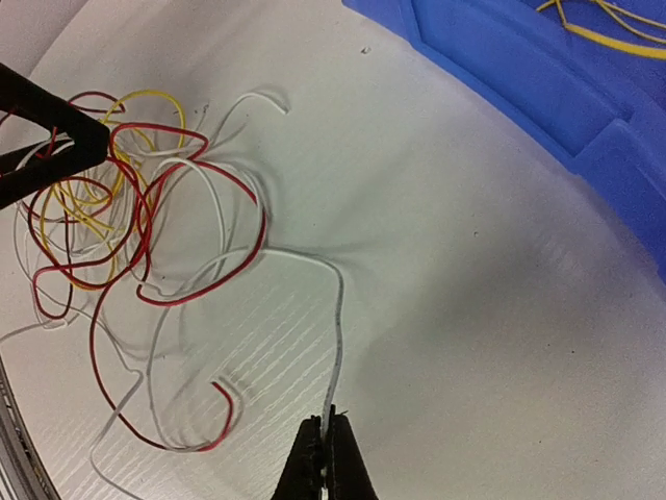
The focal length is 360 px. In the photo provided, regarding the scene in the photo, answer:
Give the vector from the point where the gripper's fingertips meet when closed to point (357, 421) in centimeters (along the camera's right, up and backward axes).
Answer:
(1.2, -1.0, -2.7)

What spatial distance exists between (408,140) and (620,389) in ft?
0.41

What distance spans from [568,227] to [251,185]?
128mm

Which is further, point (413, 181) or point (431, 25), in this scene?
point (413, 181)

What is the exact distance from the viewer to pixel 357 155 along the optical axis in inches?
5.41

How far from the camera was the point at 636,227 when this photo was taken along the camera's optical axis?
78 mm

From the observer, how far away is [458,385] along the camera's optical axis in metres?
0.11

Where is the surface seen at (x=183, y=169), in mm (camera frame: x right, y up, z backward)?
(-70, 40, -164)

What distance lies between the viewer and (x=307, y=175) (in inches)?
5.62

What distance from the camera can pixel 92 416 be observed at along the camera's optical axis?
0.16m

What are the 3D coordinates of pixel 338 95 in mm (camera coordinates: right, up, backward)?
(6, 67, -145)

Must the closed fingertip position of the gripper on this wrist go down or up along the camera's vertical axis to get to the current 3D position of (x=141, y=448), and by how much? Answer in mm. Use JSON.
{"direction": "down", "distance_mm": 48}

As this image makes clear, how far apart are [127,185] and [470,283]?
176 mm

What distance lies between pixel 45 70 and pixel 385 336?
406 mm

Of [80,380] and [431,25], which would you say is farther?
[80,380]

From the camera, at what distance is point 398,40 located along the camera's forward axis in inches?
5.57

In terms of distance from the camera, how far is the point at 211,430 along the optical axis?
0.448ft

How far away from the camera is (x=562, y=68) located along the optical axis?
0.07 metres

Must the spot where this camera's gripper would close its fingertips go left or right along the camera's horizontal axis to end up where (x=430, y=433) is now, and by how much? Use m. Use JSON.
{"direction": "right", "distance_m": 0.038}

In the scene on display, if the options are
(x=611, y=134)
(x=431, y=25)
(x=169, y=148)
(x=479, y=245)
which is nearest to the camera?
(x=611, y=134)

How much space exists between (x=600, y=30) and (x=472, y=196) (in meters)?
0.11

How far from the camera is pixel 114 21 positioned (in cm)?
22.7

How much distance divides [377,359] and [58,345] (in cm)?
19.6

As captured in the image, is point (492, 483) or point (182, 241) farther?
point (182, 241)

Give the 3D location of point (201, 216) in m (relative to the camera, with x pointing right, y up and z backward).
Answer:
(-0.056, 0.016, -0.155)

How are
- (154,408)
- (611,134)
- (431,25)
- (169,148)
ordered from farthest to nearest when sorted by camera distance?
(169,148)
(154,408)
(431,25)
(611,134)

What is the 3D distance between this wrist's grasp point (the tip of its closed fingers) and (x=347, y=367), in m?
0.03
